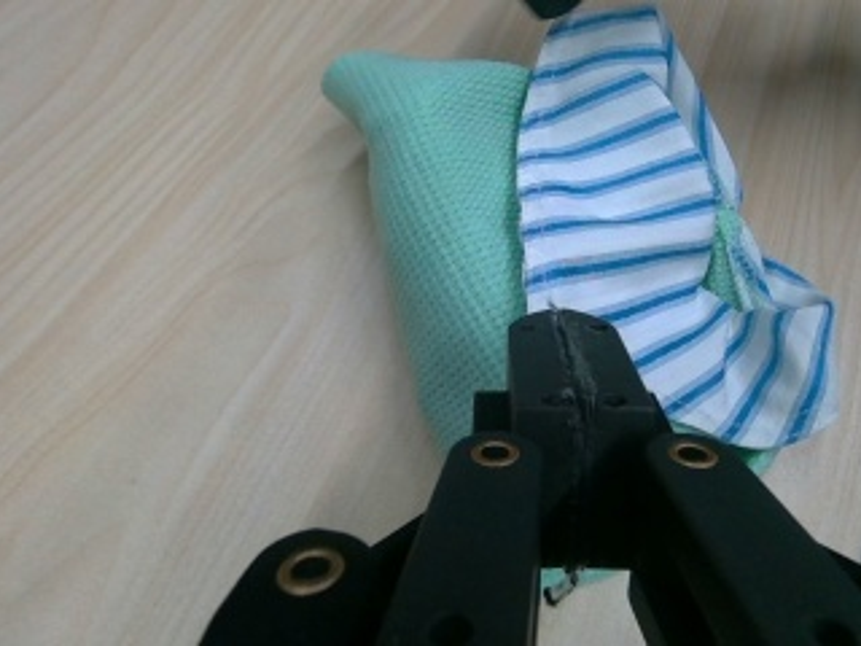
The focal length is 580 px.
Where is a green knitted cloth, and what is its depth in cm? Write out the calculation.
Position in the image: (431, 109)
Opposite edges: (419, 393), (426, 60)
Span in pixels = √((426 - 419)² + (393 - 60)²) = 333 px
True span ≈ 9.6 cm
Depth = focal length × true span / span in pixels = 580 × 9.6 / 333 = 16.7 cm
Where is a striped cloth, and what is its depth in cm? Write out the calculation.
Position in the image: (625, 168)
Opposite edges: (539, 68), (764, 447)
Span in pixels = √((764 - 539)² + (447 - 68)²) = 441 px
True span ≈ 12.4 cm
Depth = focal length × true span / span in pixels = 580 × 12.4 / 441 = 16.3 cm
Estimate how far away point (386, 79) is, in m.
0.167
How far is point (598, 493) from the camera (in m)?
0.077
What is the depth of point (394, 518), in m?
0.155
